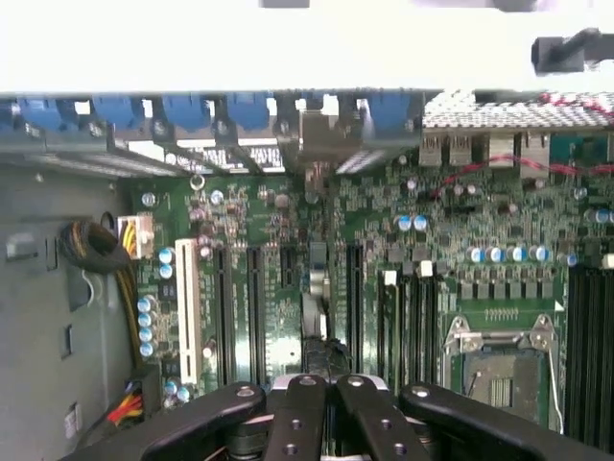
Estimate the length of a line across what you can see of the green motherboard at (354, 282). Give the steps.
Real span ≈ 27.4 cm
Edges: (138, 270), (567, 294)
Span in pixels = √((567 − 138)² + (294 − 270)²) = 430 px
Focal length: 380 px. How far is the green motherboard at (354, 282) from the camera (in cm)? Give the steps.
Distance from the camera = focal length × real span / span in pixels = 380 × 27.4 / 430 = 24.2 cm
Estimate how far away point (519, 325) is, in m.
0.242
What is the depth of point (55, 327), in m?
0.169
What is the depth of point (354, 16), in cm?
8.1
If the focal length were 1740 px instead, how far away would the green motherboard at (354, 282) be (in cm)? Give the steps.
Distance from the camera = focal length × real span / span in pixels = 1740 × 27.4 / 430 = 110.9 cm
